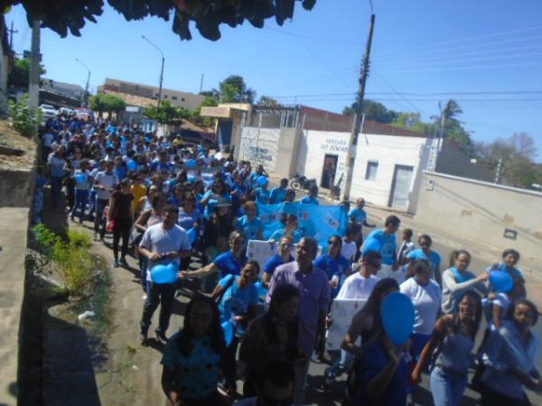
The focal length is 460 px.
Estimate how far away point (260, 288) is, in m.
4.535
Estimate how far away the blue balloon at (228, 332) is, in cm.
381.8
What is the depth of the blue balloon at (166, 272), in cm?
471.9
